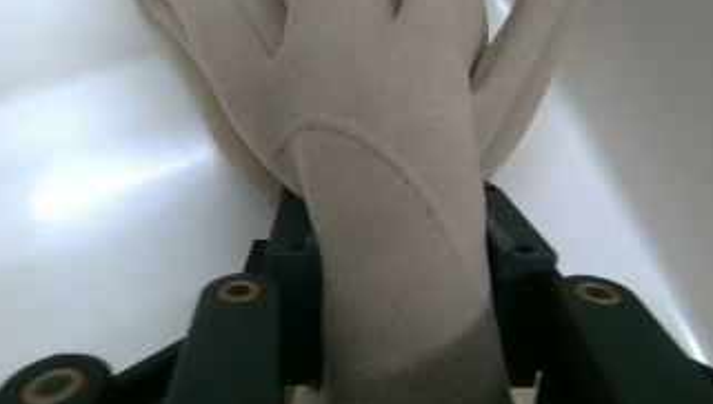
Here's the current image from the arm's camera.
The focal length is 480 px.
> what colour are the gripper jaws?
black
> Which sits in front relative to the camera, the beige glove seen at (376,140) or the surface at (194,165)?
The beige glove seen at (376,140) is nearer the lens.
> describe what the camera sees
A beige fabric glove is between the black jaws of a gripper, with a shiny white surface behind it.
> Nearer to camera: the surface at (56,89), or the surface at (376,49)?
The surface at (376,49) sits closer.
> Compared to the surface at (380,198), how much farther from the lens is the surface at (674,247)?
I'd say 3.1 inches.
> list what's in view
beige glove, black gripper, shiny white surface
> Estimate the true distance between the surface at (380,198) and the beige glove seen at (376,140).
Close to 0.4 inches.
